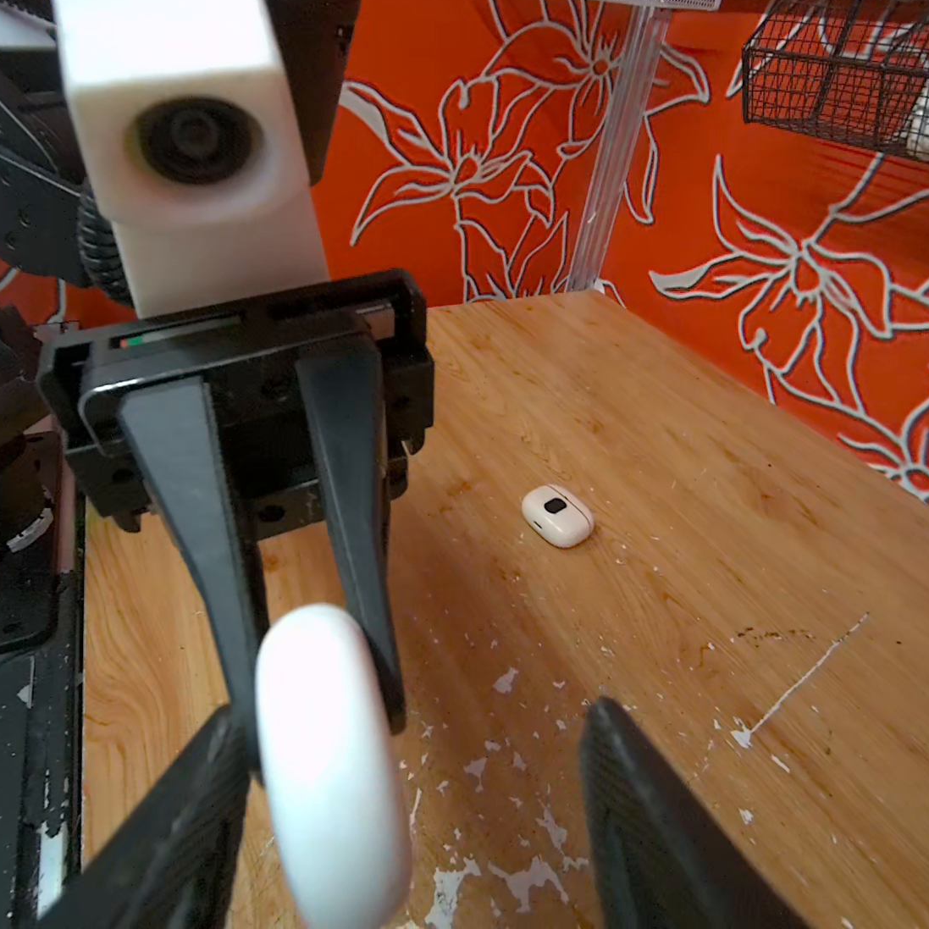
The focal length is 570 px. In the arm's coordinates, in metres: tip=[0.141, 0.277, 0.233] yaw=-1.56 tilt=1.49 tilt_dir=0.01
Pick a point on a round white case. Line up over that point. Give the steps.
Round white case: at (327, 758)
Spot straight below the gripper: (409, 735)
Offset right in the picture ≈ -0.013 m
Offset up in the picture ≈ -0.005 m
Picture right, in the arm's axes = (cos(yaw), sin(yaw)) = (cos(-1.56), sin(-1.56)) = (0.011, -1.000)
Picture up, in the arm's axes = (-sin(yaw), cos(yaw)) = (1.000, 0.011)
Move = offset right * picture right + offset up * picture up = -0.013 * (0.011, -1.000) + (-0.005) * (1.000, 0.011) = (-0.005, 0.013) m
Goal = tip + move = (0.141, 0.277) + (-0.005, 0.013) = (0.136, 0.290) m
Length of the move = sqrt((-0.005)^2 + 0.013^2) = 0.014 m
Lined up already (within 0.02 m)? 0.014 < 0.02, so yes
